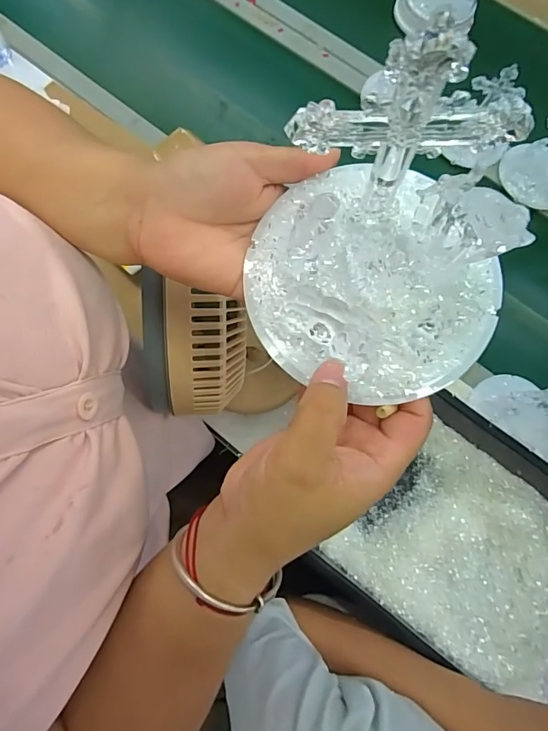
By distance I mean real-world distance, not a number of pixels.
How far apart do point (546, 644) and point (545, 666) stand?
0.03 meters

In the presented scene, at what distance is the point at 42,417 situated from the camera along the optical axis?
21.5 centimetres

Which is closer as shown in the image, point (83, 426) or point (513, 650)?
point (83, 426)

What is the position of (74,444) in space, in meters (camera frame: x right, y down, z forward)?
(-0.107, 0.039, 0.234)

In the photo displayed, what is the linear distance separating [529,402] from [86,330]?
64.8cm

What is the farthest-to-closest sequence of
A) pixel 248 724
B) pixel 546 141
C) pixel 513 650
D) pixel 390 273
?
pixel 546 141
pixel 513 650
pixel 248 724
pixel 390 273

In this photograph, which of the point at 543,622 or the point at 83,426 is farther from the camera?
the point at 543,622

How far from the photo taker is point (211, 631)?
0.23m

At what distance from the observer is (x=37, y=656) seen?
0.685 ft

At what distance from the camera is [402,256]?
21.7cm

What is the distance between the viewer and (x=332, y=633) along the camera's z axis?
55.2 centimetres

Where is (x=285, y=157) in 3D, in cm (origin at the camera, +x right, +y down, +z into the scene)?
(0.5, -11.3, 22.5)

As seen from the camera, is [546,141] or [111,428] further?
[546,141]

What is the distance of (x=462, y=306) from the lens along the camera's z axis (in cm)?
22.3

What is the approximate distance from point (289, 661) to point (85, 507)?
1.094 ft

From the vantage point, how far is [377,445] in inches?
8.77

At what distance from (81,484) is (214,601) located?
0.287ft

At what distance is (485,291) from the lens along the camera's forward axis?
0.23 meters

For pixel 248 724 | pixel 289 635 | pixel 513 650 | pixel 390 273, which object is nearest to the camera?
pixel 390 273

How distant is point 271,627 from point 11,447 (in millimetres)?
417

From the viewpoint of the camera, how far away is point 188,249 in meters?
0.22

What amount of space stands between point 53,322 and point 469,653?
2.108 feet

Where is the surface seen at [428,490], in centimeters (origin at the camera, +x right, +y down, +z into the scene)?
(21.1, 16.6, 65.5)
